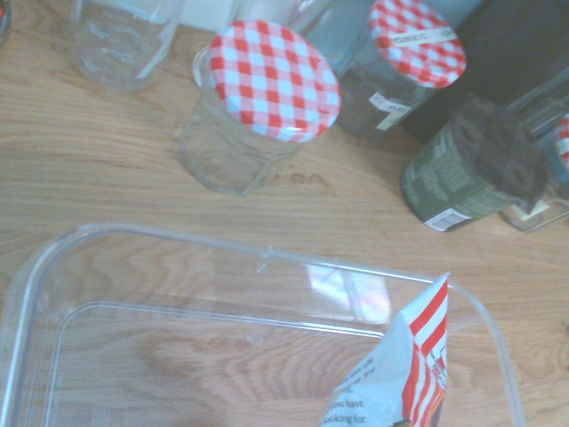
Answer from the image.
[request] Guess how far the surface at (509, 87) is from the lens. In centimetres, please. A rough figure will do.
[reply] About 45cm.
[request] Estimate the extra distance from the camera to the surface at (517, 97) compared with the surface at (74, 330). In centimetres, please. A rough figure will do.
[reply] 16cm.
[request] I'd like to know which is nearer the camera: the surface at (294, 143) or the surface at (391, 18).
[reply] The surface at (294, 143) is the nearer one.
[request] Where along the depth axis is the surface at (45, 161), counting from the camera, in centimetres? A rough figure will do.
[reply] Its depth is about 34cm.
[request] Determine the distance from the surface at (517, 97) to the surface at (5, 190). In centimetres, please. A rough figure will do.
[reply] The distance is about 40cm.
